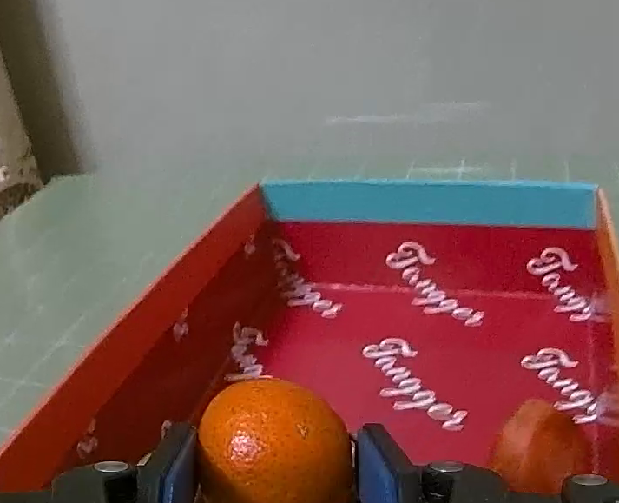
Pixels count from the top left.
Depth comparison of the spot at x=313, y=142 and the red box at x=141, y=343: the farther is the spot at x=313, y=142.
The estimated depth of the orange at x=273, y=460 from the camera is 12.6 cm.
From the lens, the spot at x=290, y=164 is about 54.2 cm away.
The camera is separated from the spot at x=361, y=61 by 51.5 cm.
